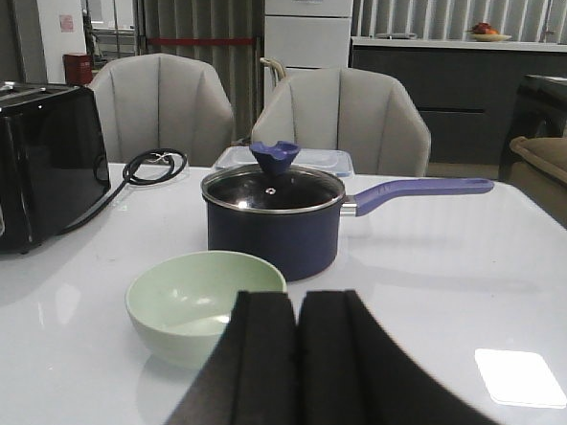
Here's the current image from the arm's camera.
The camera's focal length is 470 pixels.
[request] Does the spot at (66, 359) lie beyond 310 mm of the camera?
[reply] Yes.
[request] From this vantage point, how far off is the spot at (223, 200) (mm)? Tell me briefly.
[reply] Maybe 525 mm.
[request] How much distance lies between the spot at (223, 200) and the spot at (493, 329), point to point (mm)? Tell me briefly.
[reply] About 306 mm apart.
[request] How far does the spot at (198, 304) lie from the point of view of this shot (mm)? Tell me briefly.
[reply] Roughly 488 mm from the viewpoint.
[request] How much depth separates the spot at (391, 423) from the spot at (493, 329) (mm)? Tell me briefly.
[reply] Roughly 394 mm farther from the camera.
